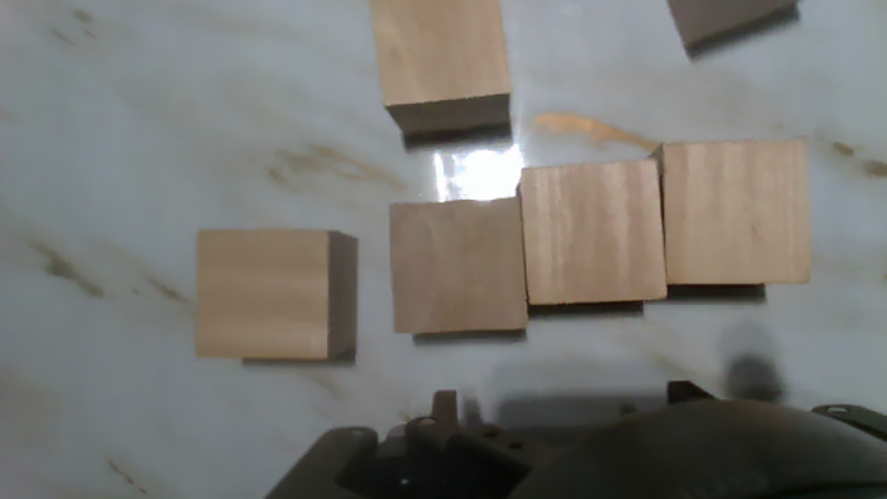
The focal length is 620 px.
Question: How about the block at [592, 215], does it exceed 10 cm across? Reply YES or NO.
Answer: NO.

